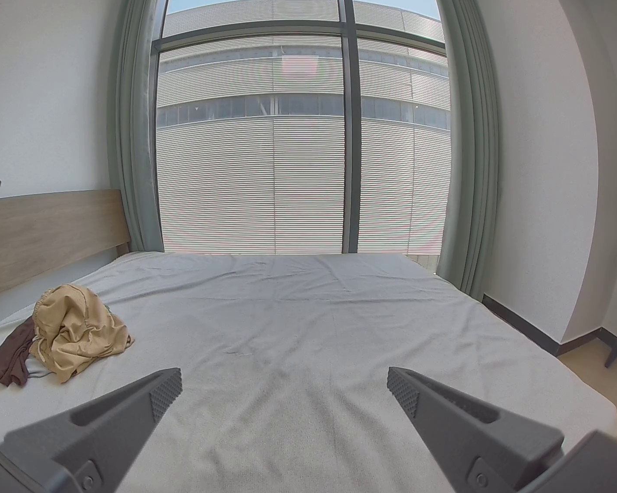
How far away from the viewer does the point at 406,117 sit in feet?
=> 5
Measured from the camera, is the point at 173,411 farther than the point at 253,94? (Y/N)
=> N
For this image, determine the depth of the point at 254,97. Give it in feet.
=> 5
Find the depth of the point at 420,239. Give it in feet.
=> 5
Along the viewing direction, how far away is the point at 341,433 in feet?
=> 1
